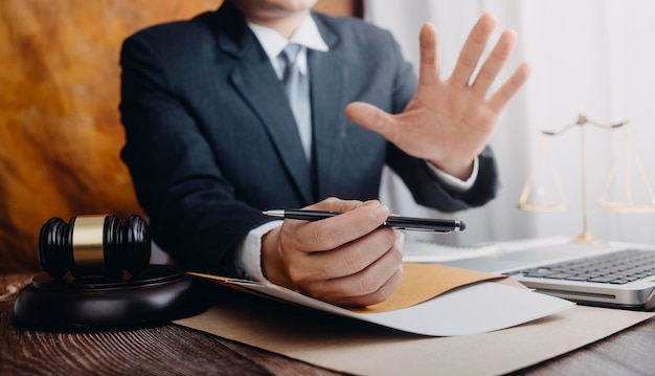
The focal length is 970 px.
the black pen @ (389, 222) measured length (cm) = 13
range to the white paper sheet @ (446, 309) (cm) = 66
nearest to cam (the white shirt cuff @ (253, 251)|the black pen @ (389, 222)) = black pen
